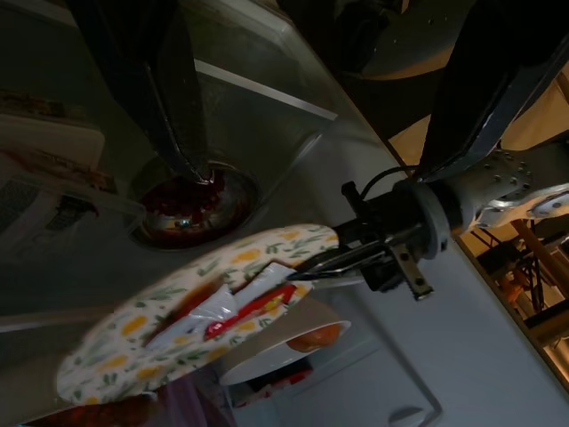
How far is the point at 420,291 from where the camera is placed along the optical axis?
240mm

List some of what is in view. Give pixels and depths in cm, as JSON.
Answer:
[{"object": "plate", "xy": [133, 326], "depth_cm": 22.1}]

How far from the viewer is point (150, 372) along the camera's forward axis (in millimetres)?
296

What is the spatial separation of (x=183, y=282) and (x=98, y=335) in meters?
0.059

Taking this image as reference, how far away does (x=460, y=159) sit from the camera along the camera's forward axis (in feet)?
0.284

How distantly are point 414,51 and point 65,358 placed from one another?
1.575 ft

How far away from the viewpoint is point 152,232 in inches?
19.78

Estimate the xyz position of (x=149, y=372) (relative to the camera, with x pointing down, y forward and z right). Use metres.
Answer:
(0.127, 0.294, -0.114)

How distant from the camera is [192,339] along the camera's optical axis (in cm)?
28.8

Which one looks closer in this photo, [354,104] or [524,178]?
[524,178]

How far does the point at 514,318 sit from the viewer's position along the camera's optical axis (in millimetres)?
366

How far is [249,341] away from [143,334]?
0.160 meters

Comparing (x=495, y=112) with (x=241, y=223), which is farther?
(x=241, y=223)

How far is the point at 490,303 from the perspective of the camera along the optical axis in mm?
378

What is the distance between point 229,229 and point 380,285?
0.341 meters

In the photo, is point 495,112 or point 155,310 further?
point 155,310

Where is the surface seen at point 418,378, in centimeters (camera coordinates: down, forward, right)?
(19.4, 43.2, 16.5)

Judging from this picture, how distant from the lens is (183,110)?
0.275 feet
